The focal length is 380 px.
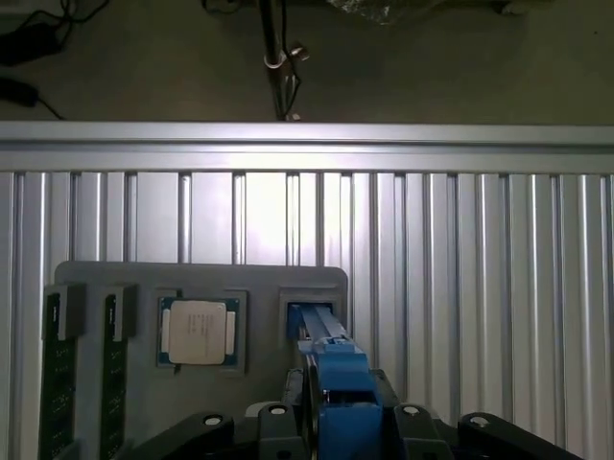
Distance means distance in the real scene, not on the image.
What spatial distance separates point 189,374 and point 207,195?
0.412 ft

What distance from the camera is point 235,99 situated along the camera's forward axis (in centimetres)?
110.7

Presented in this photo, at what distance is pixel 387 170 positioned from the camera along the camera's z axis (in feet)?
0.921

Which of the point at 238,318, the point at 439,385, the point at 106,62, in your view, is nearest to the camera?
the point at 238,318

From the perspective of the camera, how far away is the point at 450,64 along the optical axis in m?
1.132

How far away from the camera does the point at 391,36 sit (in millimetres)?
1126

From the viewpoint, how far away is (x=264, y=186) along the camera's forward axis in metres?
0.277

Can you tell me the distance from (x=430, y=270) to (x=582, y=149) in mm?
153

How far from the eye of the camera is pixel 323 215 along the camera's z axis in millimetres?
277

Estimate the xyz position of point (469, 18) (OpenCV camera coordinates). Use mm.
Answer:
(503, -665, 1150)

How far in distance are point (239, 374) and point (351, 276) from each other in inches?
4.06

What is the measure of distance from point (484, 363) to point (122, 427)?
0.260 metres

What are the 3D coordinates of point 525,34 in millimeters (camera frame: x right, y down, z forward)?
(679, -620, 1158)

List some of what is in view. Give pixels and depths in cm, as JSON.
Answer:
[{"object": "disk", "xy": [336, 379], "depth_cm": 10.5}, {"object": "small square silver chip", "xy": [199, 331], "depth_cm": 24.8}]

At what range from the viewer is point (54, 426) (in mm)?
240

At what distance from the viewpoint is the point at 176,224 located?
27.2cm

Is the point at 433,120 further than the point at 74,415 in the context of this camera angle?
Yes

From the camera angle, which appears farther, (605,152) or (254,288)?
(605,152)
